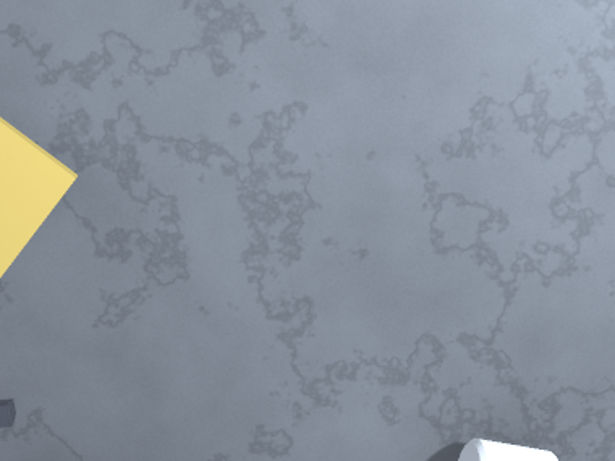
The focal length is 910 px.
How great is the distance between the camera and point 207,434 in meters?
0.311

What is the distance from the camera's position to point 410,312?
30.3 cm

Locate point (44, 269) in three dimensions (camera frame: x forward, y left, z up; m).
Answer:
(0.290, 0.086, -0.013)

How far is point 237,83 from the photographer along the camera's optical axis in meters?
0.278

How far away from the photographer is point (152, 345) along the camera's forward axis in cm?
30.0

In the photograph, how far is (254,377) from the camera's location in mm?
306

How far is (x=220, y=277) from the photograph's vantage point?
0.295m

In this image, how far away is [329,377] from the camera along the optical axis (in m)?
0.307

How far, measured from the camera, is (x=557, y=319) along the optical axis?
1.007 ft

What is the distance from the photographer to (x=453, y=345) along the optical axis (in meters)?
0.307
